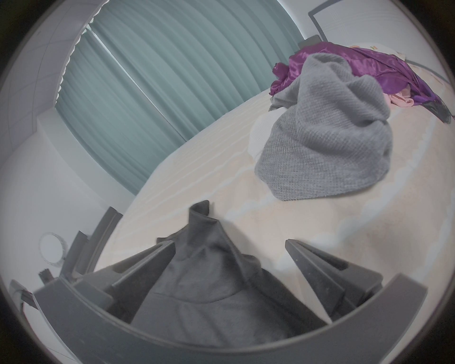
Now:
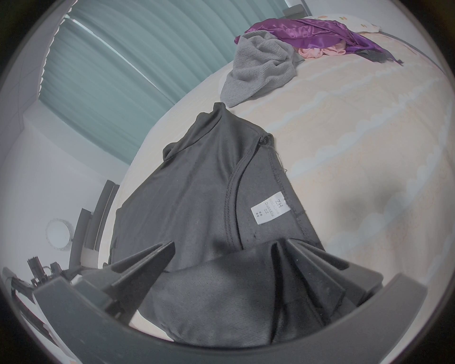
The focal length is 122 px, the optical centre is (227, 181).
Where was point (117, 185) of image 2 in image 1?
[120, 215]
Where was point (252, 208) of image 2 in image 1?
out of view
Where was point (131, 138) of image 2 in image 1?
[140, 169]
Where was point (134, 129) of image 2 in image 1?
[144, 161]
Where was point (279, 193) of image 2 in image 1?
out of view
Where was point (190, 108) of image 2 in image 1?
[202, 160]
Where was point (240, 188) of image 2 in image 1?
out of view
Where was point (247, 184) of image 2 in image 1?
out of view
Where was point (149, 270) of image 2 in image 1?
on the gripper
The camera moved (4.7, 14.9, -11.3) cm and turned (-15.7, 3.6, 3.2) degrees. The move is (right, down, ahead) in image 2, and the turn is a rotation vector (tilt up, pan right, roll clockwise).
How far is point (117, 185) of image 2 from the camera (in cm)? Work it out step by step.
Same point in image 1: (120, 215)
Lens distortion: too large to triangulate
Depth by eye: about 174.0 cm
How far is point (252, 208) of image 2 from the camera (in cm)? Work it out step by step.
Same point in image 1: out of view, so can't triangulate
Depth by eye: about 10.9 cm
